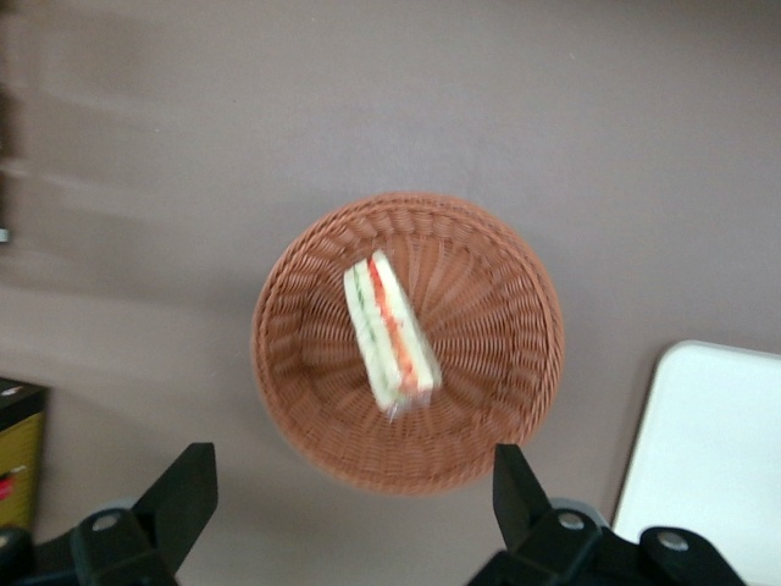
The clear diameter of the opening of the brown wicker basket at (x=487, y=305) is 27.2 cm.
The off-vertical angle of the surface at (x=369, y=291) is 39 degrees.
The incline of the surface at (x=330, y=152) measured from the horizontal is 0 degrees.
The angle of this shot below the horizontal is 82 degrees.
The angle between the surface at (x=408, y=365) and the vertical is 51 degrees.
